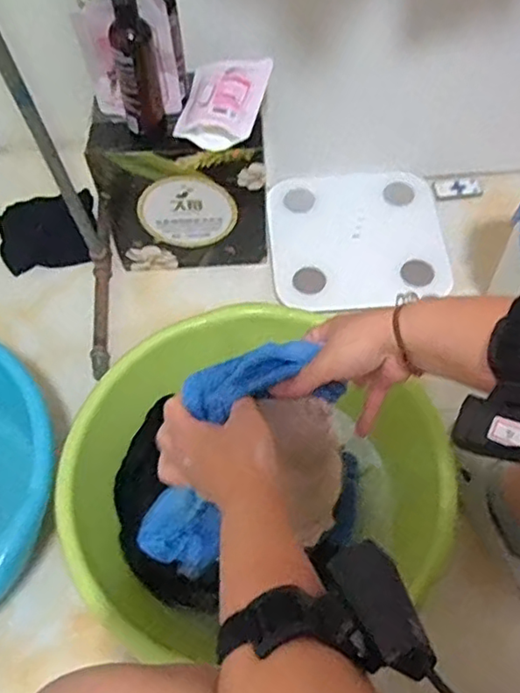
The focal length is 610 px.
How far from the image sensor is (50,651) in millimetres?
760

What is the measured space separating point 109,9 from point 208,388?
0.51 meters

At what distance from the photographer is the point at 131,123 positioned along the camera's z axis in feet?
2.79

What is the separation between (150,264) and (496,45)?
29.81 inches

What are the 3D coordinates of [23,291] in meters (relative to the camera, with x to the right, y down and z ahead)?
(-0.392, -0.090, 1.034)

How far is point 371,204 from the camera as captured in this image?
109.1cm

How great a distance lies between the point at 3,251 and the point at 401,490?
77.6 cm

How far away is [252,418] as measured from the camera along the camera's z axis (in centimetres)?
45.5

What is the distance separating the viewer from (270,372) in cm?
49.4

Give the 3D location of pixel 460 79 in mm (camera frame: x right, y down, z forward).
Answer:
(392, -521, 1222)

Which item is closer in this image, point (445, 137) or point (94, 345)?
point (94, 345)

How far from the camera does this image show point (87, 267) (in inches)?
41.60

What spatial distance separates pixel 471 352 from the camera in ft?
1.30

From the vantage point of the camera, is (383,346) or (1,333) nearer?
(383,346)

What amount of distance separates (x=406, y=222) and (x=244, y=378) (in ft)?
2.27

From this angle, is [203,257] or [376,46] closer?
[203,257]

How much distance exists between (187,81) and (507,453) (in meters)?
0.73

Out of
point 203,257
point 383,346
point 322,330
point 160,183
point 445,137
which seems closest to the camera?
point 383,346

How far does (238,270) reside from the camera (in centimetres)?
106.9

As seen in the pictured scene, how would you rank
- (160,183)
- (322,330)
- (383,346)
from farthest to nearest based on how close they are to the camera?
(160,183) > (322,330) > (383,346)

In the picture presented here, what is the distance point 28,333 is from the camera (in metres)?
0.97

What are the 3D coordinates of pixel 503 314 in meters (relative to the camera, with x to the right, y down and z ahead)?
(0.154, -0.020, 0.386)

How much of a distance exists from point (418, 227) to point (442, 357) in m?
0.71
